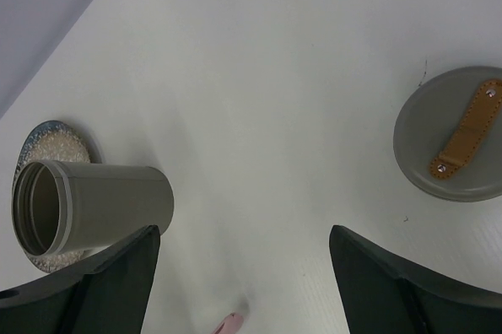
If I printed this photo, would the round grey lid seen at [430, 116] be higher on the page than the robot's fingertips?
yes
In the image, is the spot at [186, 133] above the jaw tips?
yes
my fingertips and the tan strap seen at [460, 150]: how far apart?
roughly 19.8cm
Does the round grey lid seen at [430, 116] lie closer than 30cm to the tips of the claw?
yes
